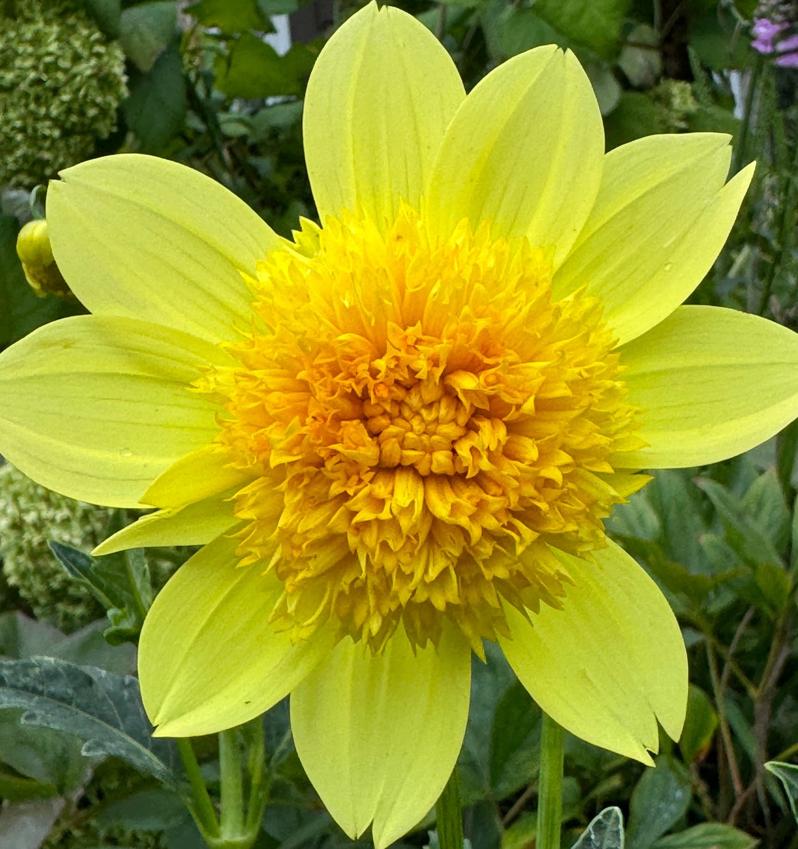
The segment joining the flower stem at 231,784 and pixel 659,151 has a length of 0.11 m.
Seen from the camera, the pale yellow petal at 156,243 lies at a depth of 0.19 m.
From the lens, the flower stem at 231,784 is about 0.21 m away.
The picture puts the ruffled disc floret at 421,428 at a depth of 0.19 m.
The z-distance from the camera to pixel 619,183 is 0.20 m.
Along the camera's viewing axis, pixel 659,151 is 0.20 m out.
